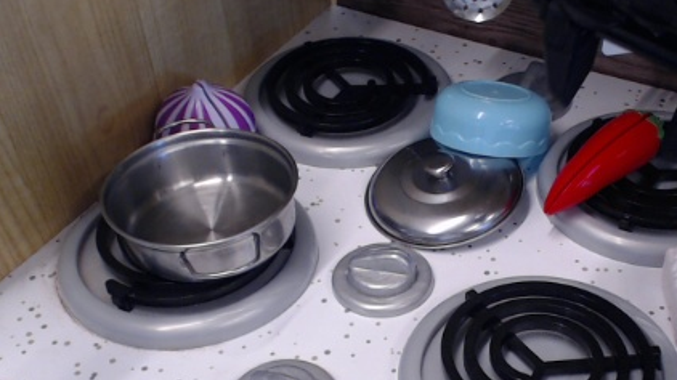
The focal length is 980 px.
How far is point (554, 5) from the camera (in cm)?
38.1
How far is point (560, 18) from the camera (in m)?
0.382
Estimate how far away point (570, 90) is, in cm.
42.2
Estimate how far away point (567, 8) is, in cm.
38.0
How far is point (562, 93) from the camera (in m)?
0.419
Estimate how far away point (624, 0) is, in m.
0.362
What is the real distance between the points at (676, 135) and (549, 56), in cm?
6.2
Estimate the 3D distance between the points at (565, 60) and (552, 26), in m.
0.017
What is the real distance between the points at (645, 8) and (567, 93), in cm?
6.6
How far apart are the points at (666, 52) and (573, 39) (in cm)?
3.7
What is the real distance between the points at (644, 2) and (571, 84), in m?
0.066
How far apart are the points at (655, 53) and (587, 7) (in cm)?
3.2
